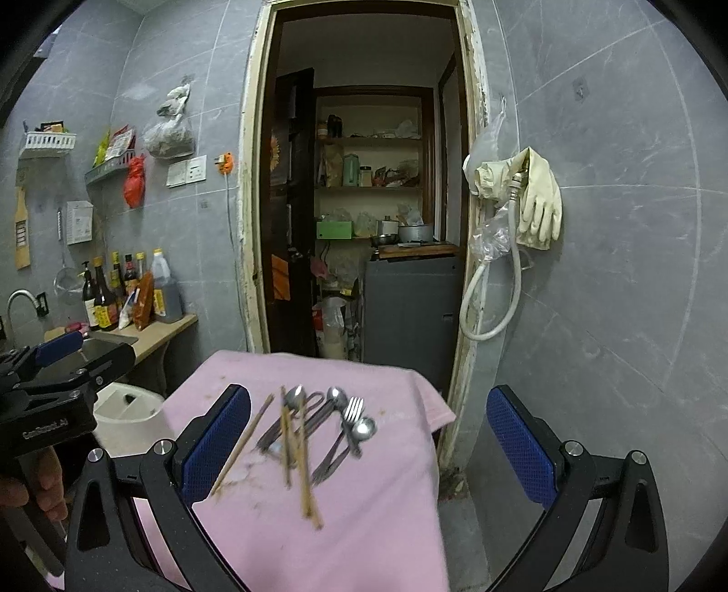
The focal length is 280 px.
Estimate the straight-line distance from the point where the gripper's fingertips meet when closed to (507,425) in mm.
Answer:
67

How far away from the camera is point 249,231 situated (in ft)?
2.647

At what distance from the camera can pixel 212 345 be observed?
91.5cm

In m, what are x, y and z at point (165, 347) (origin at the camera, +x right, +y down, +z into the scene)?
(-0.698, 0.141, 0.784)

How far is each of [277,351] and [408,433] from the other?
76.8cm

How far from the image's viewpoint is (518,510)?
56.2 cm

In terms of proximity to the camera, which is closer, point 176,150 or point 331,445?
point 331,445

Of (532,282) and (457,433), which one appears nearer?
(532,282)

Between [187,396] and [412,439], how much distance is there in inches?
16.88

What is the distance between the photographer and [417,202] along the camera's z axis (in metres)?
2.023

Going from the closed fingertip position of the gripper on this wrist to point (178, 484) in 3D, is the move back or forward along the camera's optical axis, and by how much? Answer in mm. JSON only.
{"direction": "back", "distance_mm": 77}

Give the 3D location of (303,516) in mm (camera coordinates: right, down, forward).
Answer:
(-76, 253, 263)

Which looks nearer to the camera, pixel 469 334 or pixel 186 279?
pixel 469 334

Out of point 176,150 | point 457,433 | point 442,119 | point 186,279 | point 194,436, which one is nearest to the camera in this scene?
point 194,436

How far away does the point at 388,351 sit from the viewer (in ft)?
4.255

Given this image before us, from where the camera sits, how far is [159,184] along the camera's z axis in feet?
2.396

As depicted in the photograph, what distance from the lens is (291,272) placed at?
1.649 m

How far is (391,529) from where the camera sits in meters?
0.248

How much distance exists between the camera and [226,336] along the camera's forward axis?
0.903 m

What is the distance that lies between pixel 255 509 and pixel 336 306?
1.610 m

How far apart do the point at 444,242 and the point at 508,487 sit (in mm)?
1131

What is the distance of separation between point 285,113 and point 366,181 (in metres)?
0.800

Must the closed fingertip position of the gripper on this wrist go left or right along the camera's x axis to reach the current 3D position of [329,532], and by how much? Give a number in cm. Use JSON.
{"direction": "left", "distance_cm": 4.4}

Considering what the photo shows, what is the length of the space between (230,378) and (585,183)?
852 millimetres

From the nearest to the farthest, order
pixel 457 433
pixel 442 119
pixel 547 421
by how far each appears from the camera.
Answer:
pixel 547 421 < pixel 457 433 < pixel 442 119

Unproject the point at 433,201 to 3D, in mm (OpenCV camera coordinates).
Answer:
(482, -754, 1865)

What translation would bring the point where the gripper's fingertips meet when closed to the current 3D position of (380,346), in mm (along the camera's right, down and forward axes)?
(64, 144, 1157)
